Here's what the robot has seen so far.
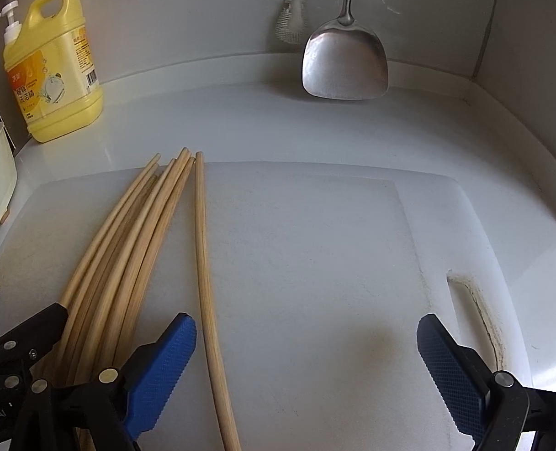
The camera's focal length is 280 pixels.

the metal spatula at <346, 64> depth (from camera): 26 centimeters
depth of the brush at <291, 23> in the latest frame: 28 centimeters
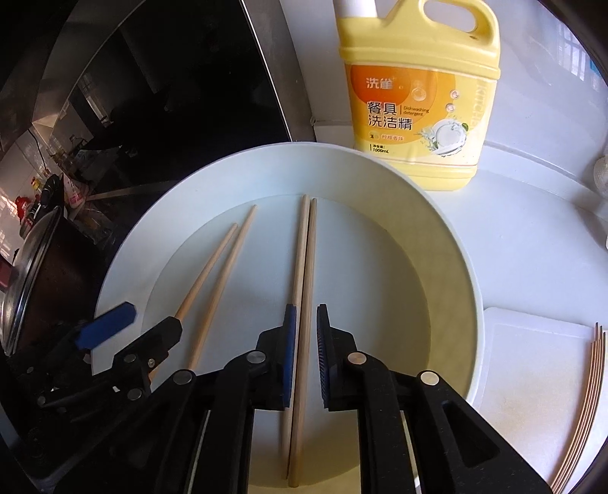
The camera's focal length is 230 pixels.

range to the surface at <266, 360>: 8 centimeters
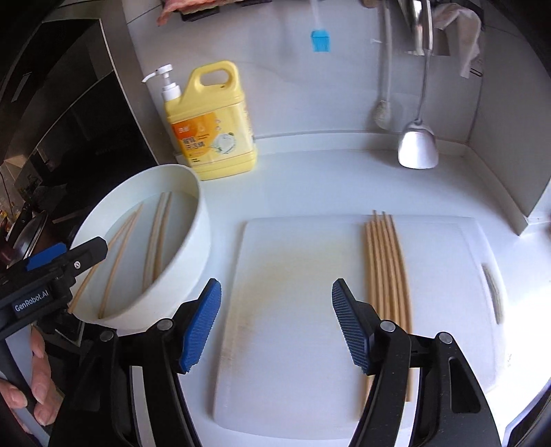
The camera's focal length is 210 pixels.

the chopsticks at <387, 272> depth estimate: 22 centimeters
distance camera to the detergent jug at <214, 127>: 31 centimeters
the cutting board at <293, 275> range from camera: 24 centimeters
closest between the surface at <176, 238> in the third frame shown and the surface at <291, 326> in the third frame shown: the surface at <291, 326> in the third frame shown
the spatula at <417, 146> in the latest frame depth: 31 centimeters
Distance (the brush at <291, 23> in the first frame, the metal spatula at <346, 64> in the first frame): 10 centimeters
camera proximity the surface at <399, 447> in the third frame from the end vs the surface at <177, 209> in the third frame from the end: the surface at <399, 447> in the third frame from the end
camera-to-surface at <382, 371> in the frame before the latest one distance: 7 centimeters
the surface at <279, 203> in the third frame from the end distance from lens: 17 centimeters
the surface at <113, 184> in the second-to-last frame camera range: 41 centimeters
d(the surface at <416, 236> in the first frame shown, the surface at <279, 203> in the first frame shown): 8 centimeters
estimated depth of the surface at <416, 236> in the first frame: 15 centimeters
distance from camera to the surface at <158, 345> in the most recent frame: 6 centimeters
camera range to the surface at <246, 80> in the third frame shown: 32 centimeters
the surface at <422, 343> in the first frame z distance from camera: 9 centimeters
